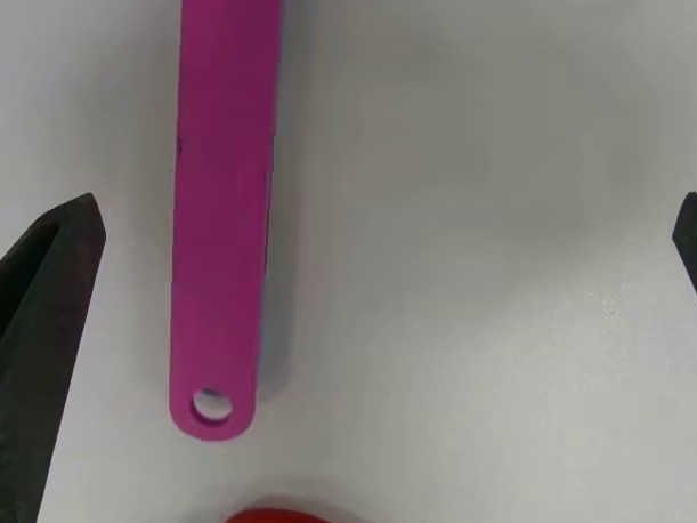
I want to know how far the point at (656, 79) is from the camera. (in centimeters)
15.7 cm
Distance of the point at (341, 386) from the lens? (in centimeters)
17.9 cm
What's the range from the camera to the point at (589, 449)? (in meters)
0.181 m
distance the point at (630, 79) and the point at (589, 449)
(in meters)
0.088 m
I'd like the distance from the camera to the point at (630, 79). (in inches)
6.2 in
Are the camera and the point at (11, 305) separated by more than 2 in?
yes
